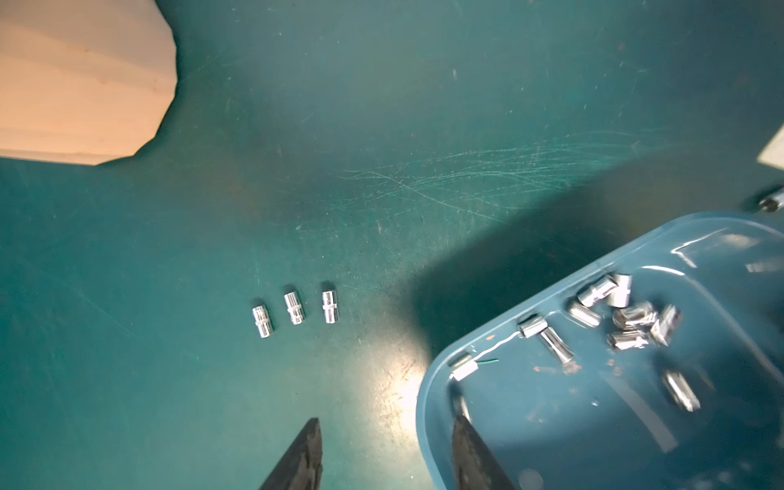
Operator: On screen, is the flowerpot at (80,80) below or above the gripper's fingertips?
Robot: above
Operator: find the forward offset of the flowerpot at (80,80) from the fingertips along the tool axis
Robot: 13 cm
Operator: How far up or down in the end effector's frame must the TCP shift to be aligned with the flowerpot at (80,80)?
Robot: 10 cm up
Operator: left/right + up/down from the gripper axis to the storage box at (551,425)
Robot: 13 cm to the right / 13 cm down
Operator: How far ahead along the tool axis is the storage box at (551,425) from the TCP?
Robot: 8 cm
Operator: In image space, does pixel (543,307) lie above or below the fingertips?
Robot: above
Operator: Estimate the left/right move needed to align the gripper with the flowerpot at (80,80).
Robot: 19 cm to the left
